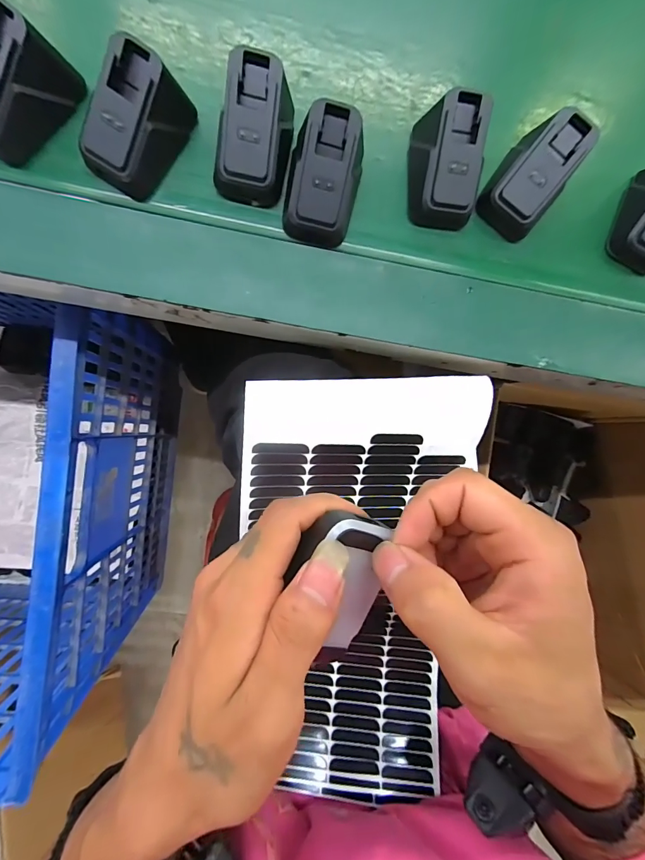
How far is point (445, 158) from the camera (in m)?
0.226
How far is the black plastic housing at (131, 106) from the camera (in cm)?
22.2
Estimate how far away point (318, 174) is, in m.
0.216
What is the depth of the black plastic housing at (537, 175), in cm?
25.1
